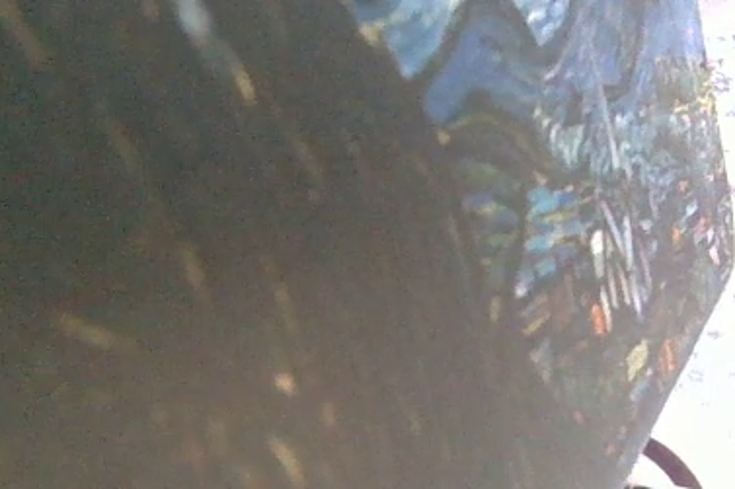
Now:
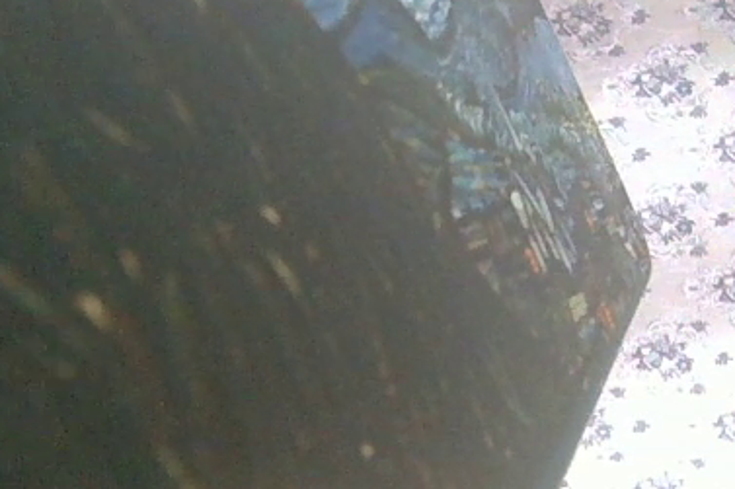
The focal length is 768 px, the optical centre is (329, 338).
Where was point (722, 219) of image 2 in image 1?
out of view
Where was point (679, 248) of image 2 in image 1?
out of view
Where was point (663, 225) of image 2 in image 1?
out of view
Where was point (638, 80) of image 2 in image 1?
out of view
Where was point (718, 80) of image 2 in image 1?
out of view
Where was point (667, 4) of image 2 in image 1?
out of view
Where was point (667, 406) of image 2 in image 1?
out of view
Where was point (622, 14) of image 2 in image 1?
out of view
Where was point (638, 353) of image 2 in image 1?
out of view
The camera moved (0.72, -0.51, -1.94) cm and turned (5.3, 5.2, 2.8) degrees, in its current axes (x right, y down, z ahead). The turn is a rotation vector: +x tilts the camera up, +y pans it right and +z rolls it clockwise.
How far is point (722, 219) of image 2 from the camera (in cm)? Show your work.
Same point in image 1: out of view, so can't triangulate
Depth by eye ≈ 63.4 cm
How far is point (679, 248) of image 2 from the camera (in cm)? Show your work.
Same point in image 1: out of view, so can't triangulate
Depth by eye ≈ 64.4 cm
